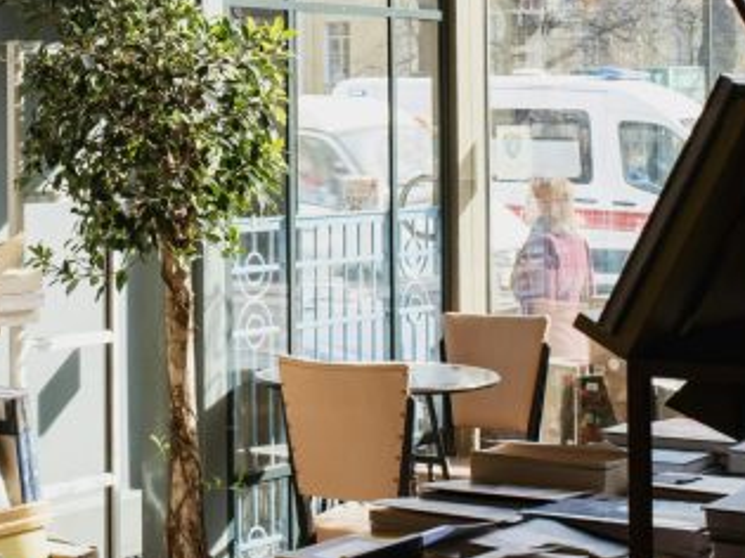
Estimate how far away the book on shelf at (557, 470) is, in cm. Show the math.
Endpoints: (468, 463), (626, 469)
Actual size ≈ 24.3 cm
Size in the image = √((626 − 468)² + (469 − 463)²) = 158 px
Focal length ≈ 1930 px
Distance = focal length × actual size / size in the image = 1930 × 24.3 / 158 = 296.8 cm
